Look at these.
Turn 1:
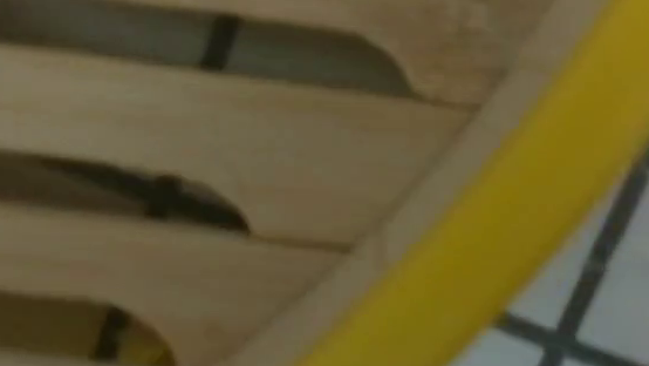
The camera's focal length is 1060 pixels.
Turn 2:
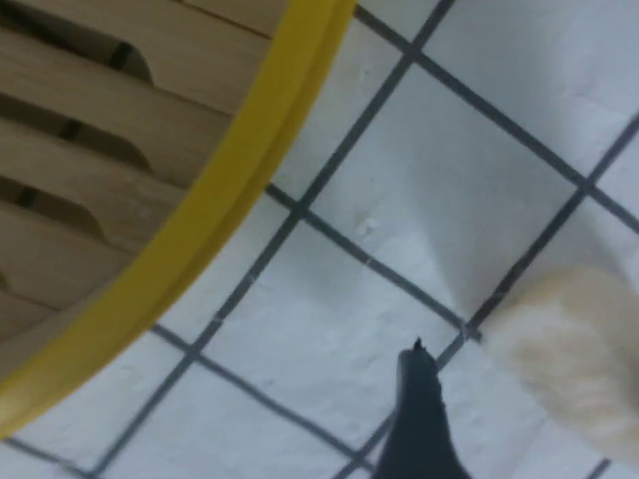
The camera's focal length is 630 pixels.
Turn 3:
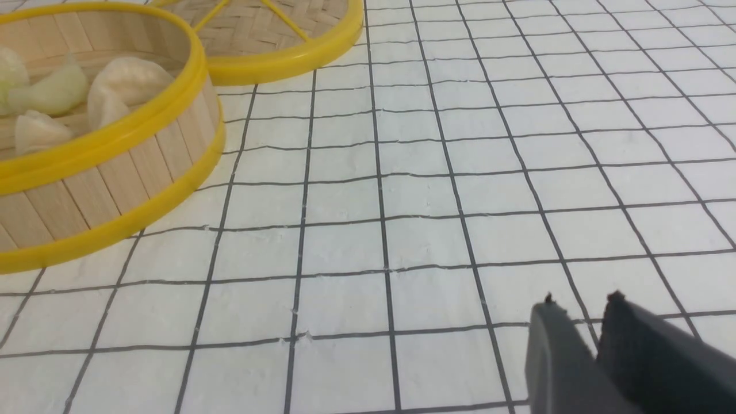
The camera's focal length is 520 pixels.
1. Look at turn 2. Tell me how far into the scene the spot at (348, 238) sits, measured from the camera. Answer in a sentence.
The range from the camera to the spot at (348, 238) is 14 cm.
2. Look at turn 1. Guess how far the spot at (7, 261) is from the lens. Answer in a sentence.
The distance between the lens and the spot at (7, 261) is 10 cm.
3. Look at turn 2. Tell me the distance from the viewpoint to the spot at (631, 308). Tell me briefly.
The spot at (631, 308) is at a depth of 14 cm.
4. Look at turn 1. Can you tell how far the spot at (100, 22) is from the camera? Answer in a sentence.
As far as I can tell, the spot at (100, 22) is 11 cm from the camera.
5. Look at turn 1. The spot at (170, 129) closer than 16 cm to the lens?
yes
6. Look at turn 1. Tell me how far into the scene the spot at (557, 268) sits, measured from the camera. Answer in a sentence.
The estimated depth of the spot at (557, 268) from the camera is 12 cm.
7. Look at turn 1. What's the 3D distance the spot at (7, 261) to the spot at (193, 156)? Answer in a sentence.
The spot at (7, 261) and the spot at (193, 156) are 2 cm apart.
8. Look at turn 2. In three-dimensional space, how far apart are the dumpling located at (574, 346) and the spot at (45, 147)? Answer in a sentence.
distance from the dumpling located at (574, 346) to the spot at (45, 147) is roughly 12 cm
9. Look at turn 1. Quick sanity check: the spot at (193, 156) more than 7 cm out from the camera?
yes
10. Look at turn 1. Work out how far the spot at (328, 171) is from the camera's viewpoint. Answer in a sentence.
In camera coordinates, the spot at (328, 171) has a depth of 10 cm.
